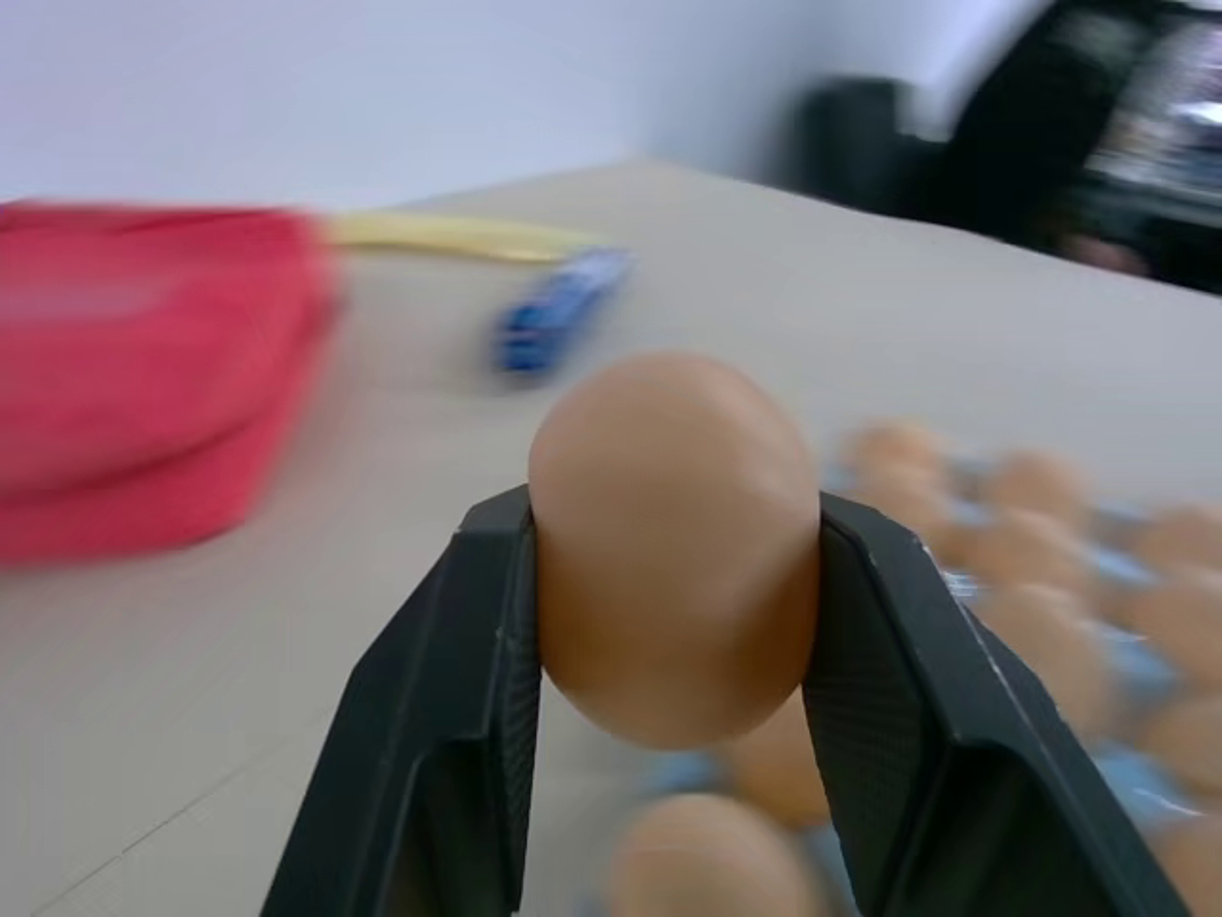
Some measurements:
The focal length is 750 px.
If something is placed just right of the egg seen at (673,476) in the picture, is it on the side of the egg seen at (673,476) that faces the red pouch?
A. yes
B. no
B
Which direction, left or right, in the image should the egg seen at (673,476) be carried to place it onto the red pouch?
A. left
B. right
A
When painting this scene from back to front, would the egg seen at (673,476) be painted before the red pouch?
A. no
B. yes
A
